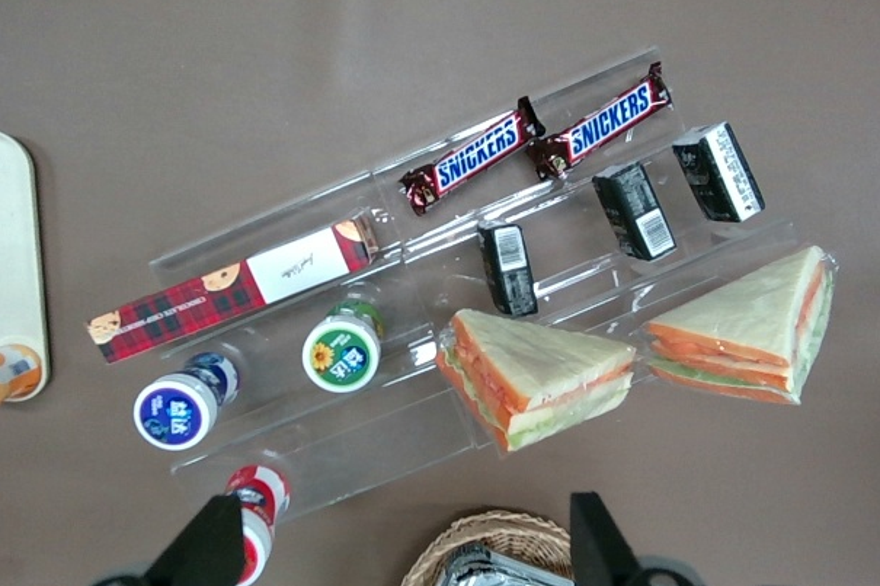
up/down move to align with the sandwich (tool frame) (millimetres; use signs: + is down): -15
the sandwich left or right of hand: right
the sandwich forward offset from the gripper tips along the gripper's pointing direction (millimetres): 199
